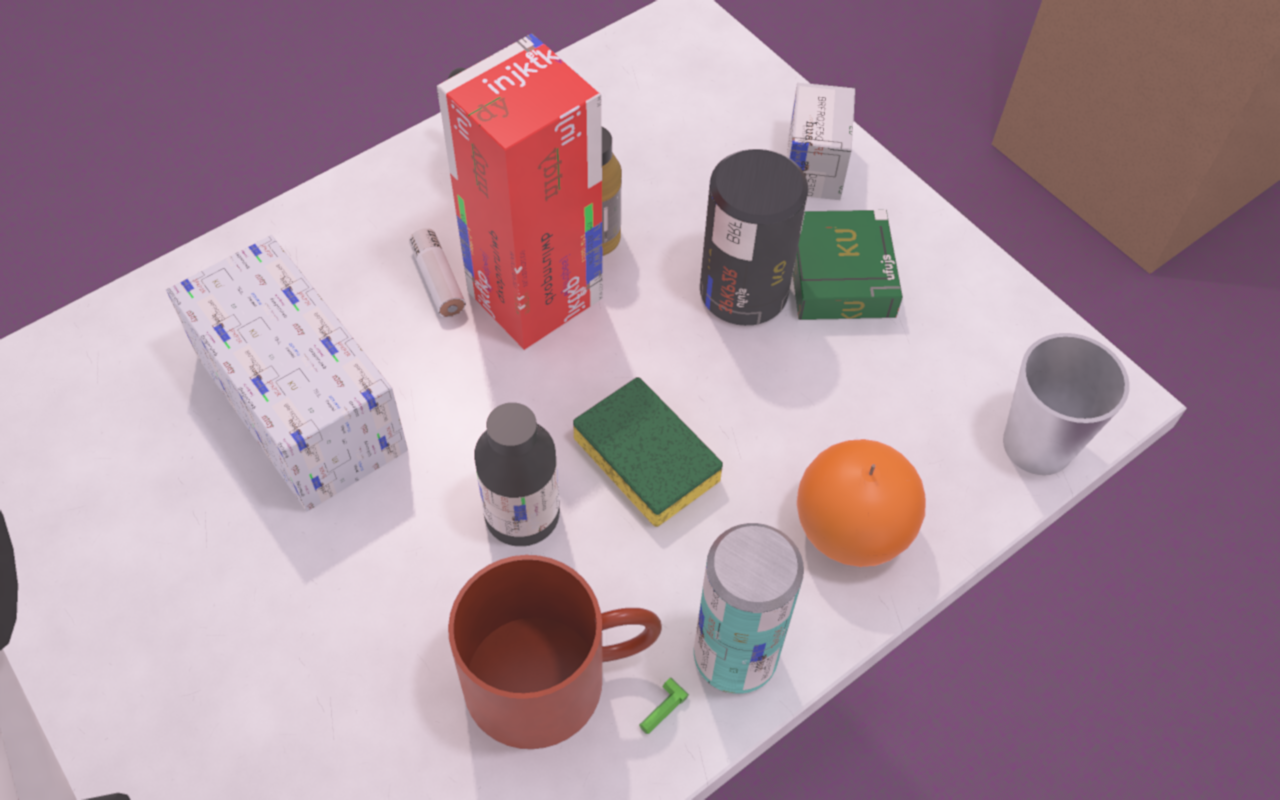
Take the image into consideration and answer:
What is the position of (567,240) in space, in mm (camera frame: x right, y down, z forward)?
(-49, -107, 880)

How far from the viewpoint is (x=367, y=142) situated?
7.475 ft

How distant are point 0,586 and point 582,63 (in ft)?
2.307

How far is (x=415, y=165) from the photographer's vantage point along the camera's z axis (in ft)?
3.392

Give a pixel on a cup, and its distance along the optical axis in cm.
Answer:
(1068, 390), 88.8 cm

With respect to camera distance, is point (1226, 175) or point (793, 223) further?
point (1226, 175)

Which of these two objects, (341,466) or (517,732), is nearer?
(517,732)

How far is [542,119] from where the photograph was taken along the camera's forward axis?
780mm

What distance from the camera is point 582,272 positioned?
3.023 ft

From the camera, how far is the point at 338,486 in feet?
2.855

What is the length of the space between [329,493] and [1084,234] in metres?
1.670

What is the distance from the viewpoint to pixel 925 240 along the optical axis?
100.4cm

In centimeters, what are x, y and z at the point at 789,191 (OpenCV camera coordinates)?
(9.9, -13.8, 86.6)

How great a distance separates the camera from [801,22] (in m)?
2.463

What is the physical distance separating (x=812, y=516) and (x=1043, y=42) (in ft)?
4.948

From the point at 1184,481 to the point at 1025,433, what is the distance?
1.226m

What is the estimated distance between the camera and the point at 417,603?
835 mm
